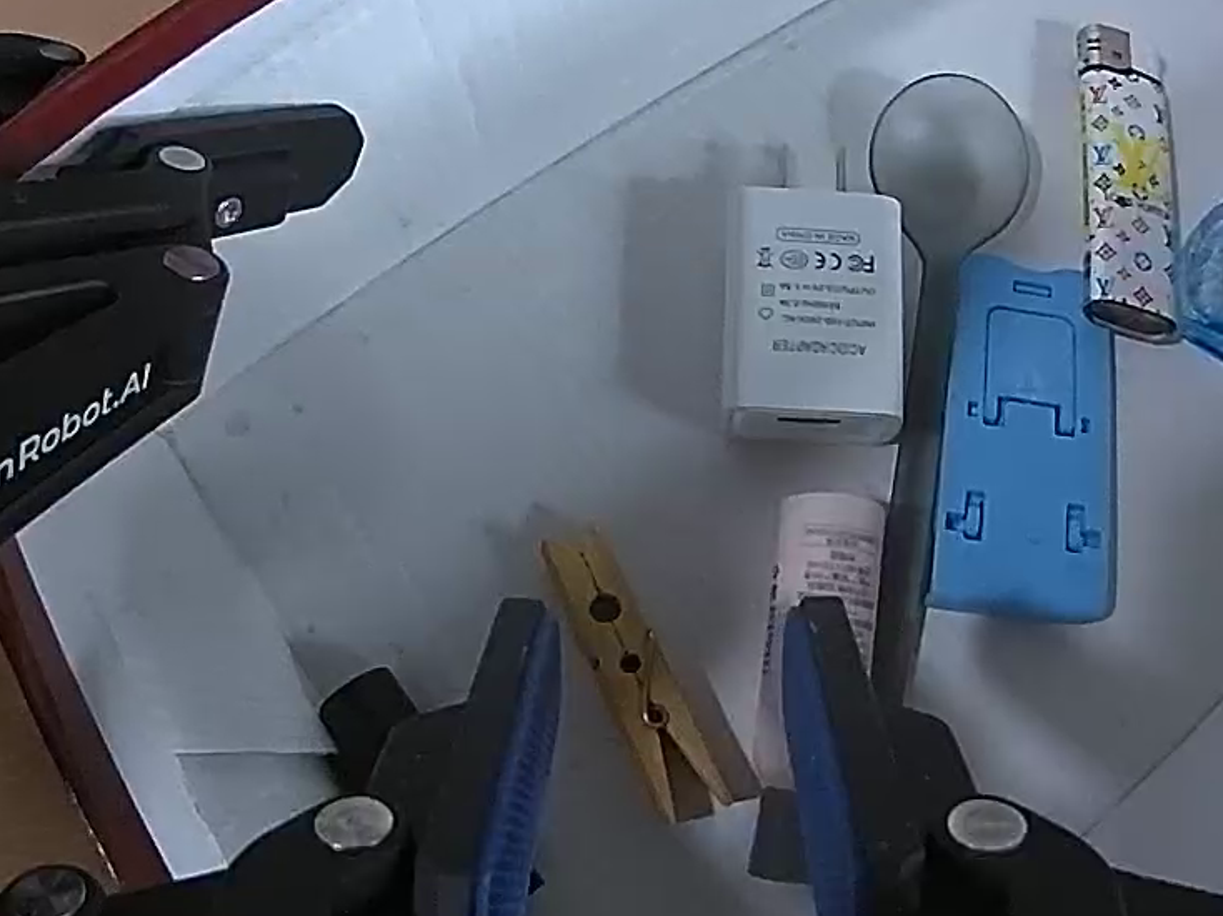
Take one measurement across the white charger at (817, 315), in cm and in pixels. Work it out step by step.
Real size ≈ 3.5 cm
Opposite edges: (723, 313), (903, 318)
Size in the image = sqrt((903 - 723)^2 + (318 - 313)^2) = 180 px
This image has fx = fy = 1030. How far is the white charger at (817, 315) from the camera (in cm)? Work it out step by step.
Depth = focal length * real size / size in the image = 1030 * 3.5 / 180 = 20.0 cm
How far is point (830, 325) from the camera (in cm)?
19.5
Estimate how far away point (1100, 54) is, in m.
0.231
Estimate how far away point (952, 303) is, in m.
0.218
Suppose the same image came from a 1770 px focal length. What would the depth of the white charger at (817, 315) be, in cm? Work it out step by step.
Depth = focal length * real size / size in the image = 1770 * 3.5 / 180 = 34.4 cm
